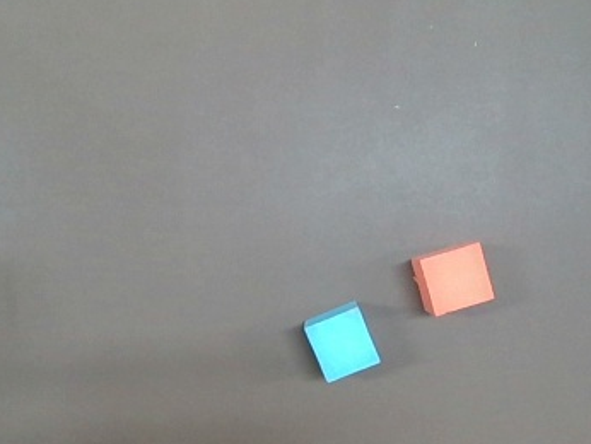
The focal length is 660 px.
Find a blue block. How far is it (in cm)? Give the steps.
Pixel: (339, 337)
Edges: (329, 310), (353, 372)
Apparent size = √((353 − 329)² + (372 − 310)²) = 66 px
Real size ≈ 6.7 cm
Distance = focal length × real size / apparent size = 660 × 6.7 / 66 = 67.0 cm
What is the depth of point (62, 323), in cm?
72.0
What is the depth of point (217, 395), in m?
0.729
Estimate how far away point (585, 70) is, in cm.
67.8
